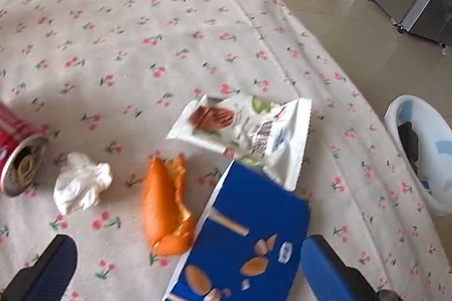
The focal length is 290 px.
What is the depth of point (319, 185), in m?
0.214
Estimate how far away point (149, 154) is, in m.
0.205
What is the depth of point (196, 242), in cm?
15.6
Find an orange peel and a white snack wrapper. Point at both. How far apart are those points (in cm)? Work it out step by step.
Orange peel: at (167, 221), depth: about 16.7 cm
White snack wrapper: at (263, 134), depth: about 21.5 cm
Offset in the image plane: about 8.9 cm
Depth offset = 21.5 - 16.7 = 4.8 cm
Distance = sqrt(offset in the image plane^2 + depth offset^2) = sqrt(8.9^2 + 4.8^2) = 10.1 cm
